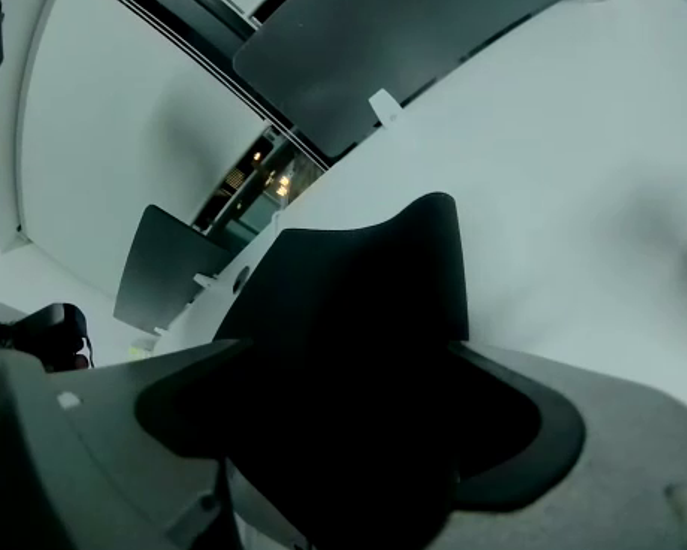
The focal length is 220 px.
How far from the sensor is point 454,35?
9.16 inches

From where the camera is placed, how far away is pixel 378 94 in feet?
1.01

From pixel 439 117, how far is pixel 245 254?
1.656 ft

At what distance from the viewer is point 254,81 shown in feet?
0.90

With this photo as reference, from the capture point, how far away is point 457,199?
199 millimetres

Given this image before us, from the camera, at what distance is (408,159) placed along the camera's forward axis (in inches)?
10.74

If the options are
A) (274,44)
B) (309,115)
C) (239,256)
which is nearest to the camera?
(274,44)

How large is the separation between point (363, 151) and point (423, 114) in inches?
4.81

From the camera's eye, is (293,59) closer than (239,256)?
Yes

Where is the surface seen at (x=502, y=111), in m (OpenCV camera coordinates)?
(0.193, -0.189, 0.191)

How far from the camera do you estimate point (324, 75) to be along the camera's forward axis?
11.14 inches

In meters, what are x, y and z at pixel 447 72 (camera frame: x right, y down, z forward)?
(0.190, -0.359, 0.285)

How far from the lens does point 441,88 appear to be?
28.5 centimetres

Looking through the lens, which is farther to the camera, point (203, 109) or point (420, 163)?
point (203, 109)

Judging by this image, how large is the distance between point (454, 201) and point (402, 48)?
0.999 ft

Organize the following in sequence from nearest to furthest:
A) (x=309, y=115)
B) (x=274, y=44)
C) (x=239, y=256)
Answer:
(x=274, y=44), (x=309, y=115), (x=239, y=256)

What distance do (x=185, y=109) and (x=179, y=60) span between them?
0.442 feet

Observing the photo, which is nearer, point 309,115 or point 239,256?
point 309,115

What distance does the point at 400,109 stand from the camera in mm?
328

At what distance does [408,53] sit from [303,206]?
0.34 meters

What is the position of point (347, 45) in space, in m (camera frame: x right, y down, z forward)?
(0.003, -0.359, 0.248)

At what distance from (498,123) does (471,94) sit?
9.6 centimetres

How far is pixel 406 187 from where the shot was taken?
0.26 meters
